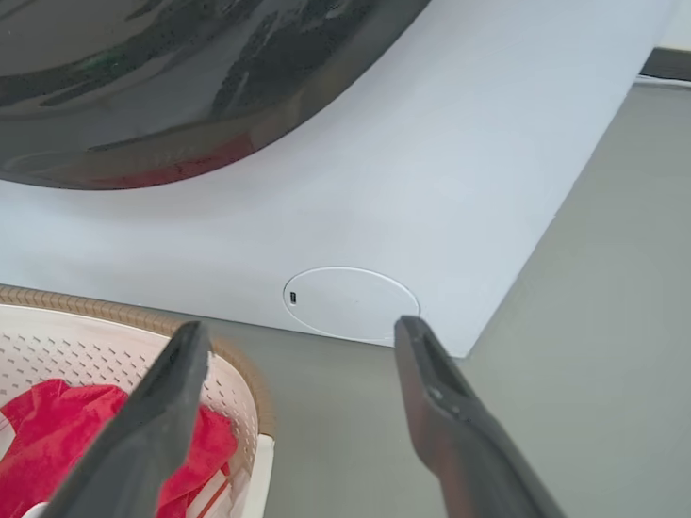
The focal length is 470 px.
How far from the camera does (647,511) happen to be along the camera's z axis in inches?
15.39

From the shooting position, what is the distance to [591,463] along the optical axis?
408 millimetres

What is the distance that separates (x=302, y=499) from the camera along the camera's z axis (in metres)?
0.364

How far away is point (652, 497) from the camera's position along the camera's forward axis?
39.7 cm

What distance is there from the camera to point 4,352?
0.348m

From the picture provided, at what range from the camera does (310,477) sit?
0.374 m

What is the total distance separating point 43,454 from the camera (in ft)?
1.061

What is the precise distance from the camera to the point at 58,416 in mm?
349
